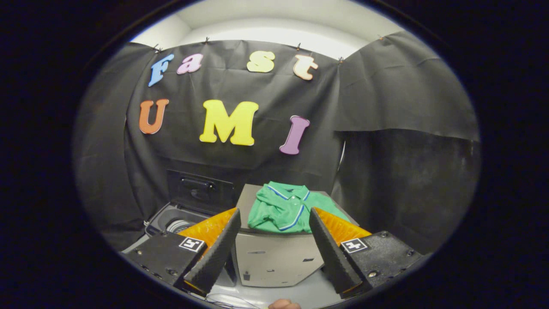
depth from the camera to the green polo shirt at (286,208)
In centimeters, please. About 39.7 centimeters.
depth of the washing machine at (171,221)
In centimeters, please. About 49.1 centimeters.
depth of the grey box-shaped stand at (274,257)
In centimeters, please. About 29.4 centimeters.
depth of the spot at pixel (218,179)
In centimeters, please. About 87.1 centimeters.
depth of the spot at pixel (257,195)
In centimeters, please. About 46.1 centimeters.
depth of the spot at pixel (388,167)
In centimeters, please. About 50.1 centimeters.
